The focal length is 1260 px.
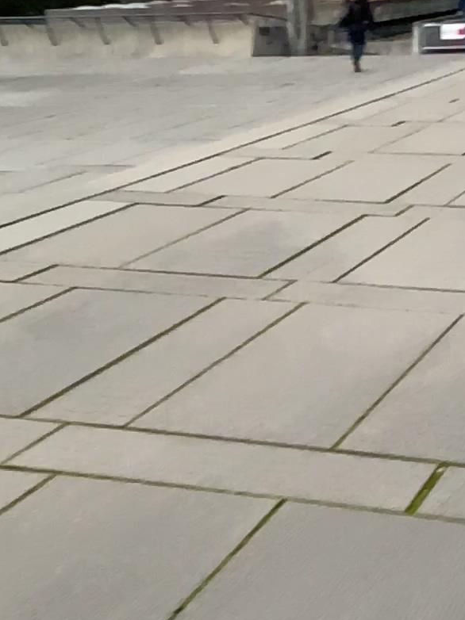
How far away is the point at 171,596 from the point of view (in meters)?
3.10

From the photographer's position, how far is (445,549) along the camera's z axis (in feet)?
10.7

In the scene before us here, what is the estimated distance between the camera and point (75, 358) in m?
4.97

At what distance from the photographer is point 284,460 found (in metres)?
3.93

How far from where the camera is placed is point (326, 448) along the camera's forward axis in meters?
4.01
